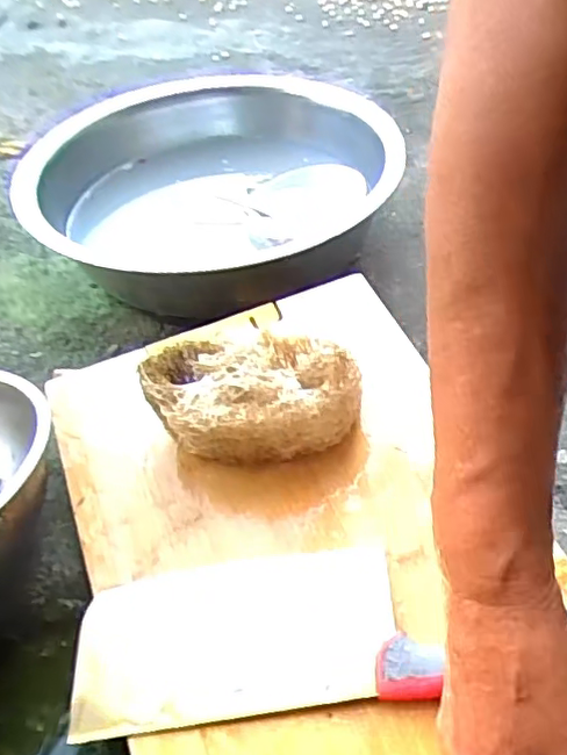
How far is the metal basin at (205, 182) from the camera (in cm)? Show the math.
Opposite edges: (35, 240), (395, 120)
True size ≈ 38.6 cm
Apparent size = √((395 - 35)² + (240 - 120)²) = 379 px
Focal length ≈ 690 px
Depth = focal length · true size / apparent size = 690 · 38.6 / 379 = 70.3 cm
